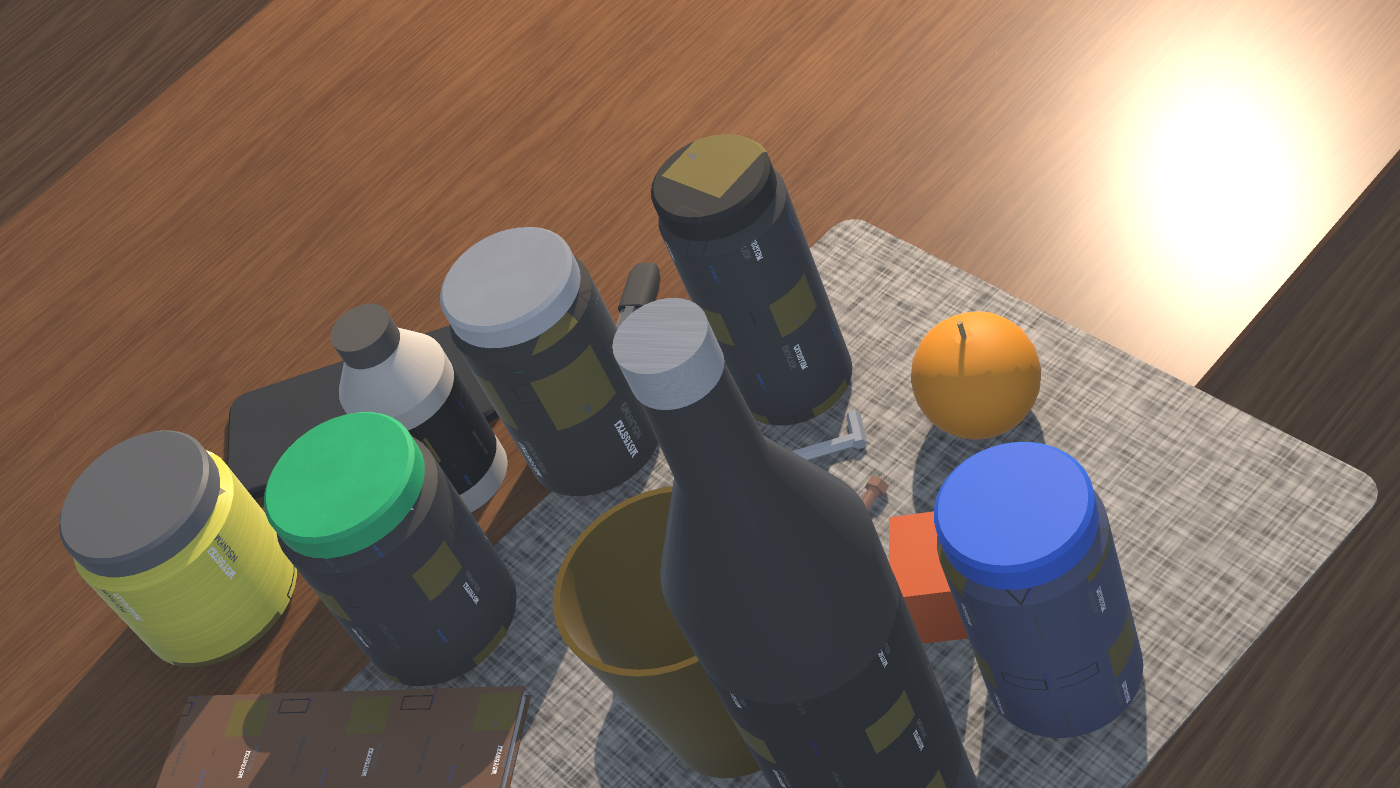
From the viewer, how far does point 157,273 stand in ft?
3.851

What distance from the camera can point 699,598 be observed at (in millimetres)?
629

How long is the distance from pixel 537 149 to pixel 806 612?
22.58 inches

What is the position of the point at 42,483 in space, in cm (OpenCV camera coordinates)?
(-37.3, 5.1, 108.1)

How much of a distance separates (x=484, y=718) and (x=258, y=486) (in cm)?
22.3

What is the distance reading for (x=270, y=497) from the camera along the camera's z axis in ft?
2.753

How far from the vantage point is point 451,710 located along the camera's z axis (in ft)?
2.874

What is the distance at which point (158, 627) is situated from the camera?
921mm

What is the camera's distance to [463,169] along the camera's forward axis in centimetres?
114.7

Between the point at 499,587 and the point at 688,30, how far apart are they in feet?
1.396

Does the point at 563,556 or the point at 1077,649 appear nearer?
the point at 1077,649

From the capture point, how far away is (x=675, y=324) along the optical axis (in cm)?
57.1

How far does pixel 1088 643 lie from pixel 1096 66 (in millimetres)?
415

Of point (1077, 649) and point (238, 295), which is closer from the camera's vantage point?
point (1077, 649)

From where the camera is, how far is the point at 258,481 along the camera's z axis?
1016mm

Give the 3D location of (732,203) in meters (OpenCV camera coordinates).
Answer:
(0.014, -0.083, 0.828)

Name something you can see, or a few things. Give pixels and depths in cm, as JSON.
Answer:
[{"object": "jar", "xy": [390, 548], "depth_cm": 82.4}]

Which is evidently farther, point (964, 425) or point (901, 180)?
point (901, 180)
